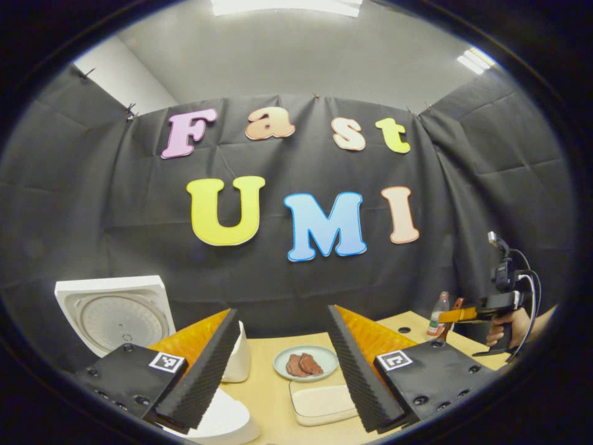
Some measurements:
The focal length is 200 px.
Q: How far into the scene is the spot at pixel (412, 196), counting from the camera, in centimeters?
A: 89.3 centimeters, roughly.
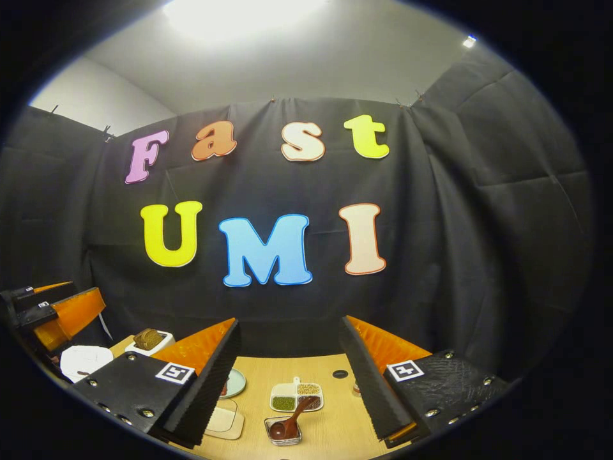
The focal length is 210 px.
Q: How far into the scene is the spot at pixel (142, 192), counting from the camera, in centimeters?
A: 75.4 centimeters, roughly.
